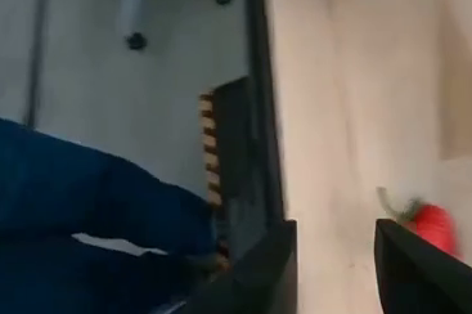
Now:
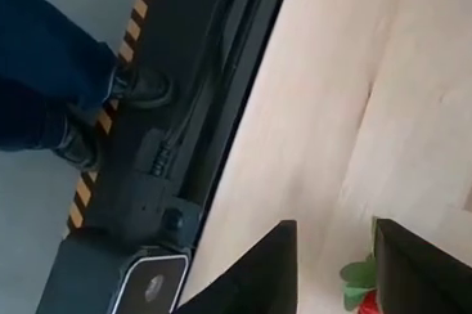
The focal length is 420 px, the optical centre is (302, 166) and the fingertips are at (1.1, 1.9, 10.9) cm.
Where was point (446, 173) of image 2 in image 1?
[420, 144]
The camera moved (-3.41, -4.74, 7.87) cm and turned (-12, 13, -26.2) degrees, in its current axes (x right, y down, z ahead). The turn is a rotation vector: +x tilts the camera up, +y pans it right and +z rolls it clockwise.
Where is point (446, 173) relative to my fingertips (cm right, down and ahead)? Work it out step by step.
In image 1: (420, 144)
Lens distortion: small
Without the rotation = (420, 144) rotated by (12, -13, 26.2) degrees = (343, 92)
Disparity in x = 343 - 446 = -103 px
Pixels from centre = 343 - 302 = 41 px
Depth = (focal length * move right - pixels from centre * move ahead) / disparity = (420 * (-3.41) - 41 * 7.87) / (-103) = (-1432.2 - 322.67) / (-103) = -1754.87 / (-103) = 17.0 cm
Right of the camera = (x - centre x) * depth / focal length = (446 - 302) * 17.0 / 420 = 5.8 cm
Down from the camera = (y - centre y) * depth / focal length = (173 - 166) * 17.0 / 420 = 0.3 cm
Offset = (right, down, depth) - fingertips = (5.8, 0.3, 17.0) - (1.1, 1.9, 10.9) = (4.7, -1.6, 6.1) cm
Is that point where the fingertips would close? no
